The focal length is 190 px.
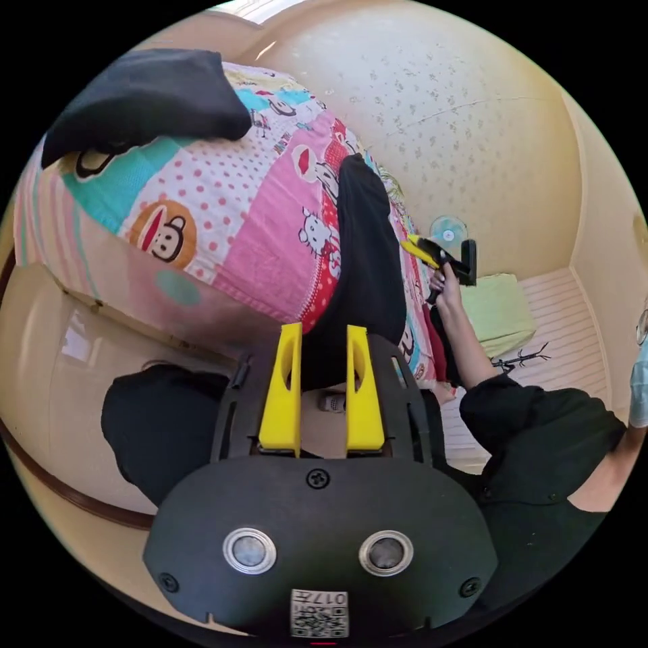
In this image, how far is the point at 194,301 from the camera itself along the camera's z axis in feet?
0.640

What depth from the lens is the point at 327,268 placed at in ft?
0.903

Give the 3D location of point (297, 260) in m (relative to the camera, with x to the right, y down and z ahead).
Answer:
(-0.040, -0.092, 0.236)

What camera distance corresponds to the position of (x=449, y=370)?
0.739 metres

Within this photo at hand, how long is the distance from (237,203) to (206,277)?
9.3 cm

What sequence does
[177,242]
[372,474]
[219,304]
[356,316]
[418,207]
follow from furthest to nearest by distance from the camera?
[418,207], [356,316], [219,304], [177,242], [372,474]

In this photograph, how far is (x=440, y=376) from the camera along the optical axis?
76.0 centimetres

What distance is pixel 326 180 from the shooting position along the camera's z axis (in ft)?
1.274

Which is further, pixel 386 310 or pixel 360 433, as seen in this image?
pixel 386 310

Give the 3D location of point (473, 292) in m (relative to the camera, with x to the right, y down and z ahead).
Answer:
(2.071, -0.560, 2.203)

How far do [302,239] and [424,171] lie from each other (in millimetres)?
1902

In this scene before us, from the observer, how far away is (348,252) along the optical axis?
316mm

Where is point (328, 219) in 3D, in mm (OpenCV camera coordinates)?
(1, -208, 315)

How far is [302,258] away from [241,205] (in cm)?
10.2

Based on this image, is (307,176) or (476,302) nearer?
(307,176)

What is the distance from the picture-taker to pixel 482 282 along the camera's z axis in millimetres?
2160

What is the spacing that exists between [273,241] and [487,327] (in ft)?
9.098

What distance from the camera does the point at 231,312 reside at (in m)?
0.220

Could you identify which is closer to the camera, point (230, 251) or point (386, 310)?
point (230, 251)

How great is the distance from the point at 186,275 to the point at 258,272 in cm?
8.2

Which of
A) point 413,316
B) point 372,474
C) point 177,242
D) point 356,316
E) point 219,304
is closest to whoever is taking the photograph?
point 372,474

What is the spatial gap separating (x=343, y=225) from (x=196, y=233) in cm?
27.7

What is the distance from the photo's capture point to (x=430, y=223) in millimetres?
1722
